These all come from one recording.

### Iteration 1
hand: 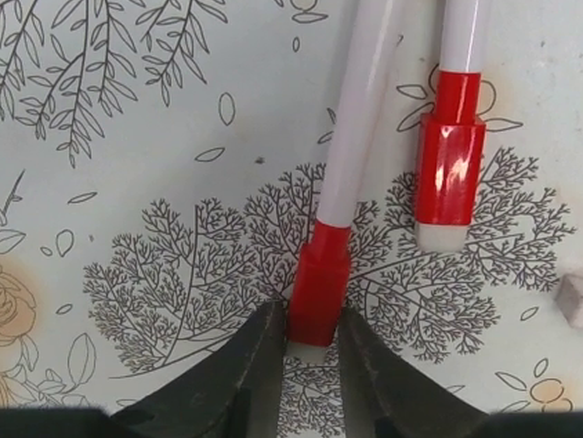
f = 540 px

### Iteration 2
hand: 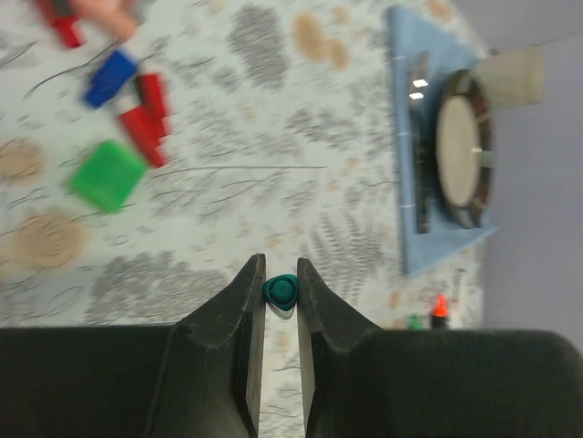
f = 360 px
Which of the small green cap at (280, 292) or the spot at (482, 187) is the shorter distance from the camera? The small green cap at (280, 292).
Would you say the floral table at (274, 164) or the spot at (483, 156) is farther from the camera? The spot at (483, 156).
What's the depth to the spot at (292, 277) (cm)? 12.4 centimeters.
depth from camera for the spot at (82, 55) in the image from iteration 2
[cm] 18.0 centimeters.
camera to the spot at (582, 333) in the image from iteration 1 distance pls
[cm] 14.3 centimeters.
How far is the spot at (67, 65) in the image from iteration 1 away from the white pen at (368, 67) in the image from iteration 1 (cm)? 7.0 centimeters.
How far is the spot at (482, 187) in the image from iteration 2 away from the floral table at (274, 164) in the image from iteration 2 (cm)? 43.3 centimeters.
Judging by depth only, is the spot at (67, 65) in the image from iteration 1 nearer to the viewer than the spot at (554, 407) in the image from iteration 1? Yes.
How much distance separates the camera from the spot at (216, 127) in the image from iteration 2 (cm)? 23.8 centimeters.
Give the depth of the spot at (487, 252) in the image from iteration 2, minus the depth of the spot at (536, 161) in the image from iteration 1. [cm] 54.5 centimeters.
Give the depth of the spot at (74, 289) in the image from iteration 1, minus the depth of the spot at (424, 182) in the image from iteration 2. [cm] -28.4 centimeters.
